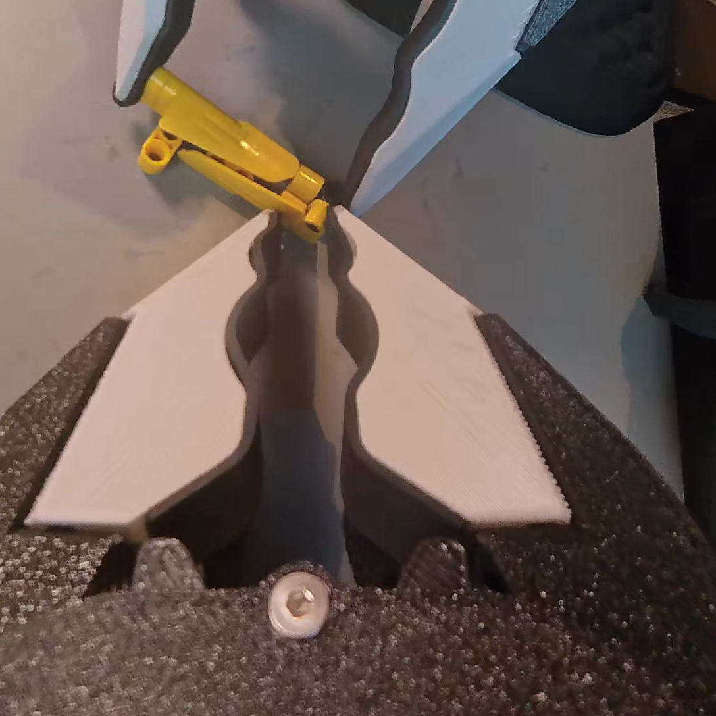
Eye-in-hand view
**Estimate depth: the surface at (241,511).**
7.7 centimeters

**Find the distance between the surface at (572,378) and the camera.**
20.1 centimeters

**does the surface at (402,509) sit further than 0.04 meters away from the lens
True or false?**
True

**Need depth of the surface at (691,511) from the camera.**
21.6 centimeters

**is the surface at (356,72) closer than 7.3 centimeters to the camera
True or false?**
False

